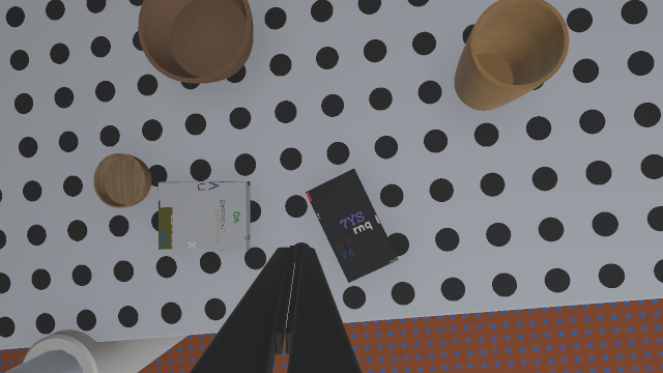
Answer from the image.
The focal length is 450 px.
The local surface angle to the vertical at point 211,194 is 90°.
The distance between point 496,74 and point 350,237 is 21.4 cm.
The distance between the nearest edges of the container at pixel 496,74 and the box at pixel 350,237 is 12.3 cm.
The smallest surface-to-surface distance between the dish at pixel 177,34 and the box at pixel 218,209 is 9.8 cm.
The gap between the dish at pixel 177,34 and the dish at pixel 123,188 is 9.5 cm.
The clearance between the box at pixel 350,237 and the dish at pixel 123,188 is 17.0 cm.
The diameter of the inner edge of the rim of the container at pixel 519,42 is 6.3 cm.
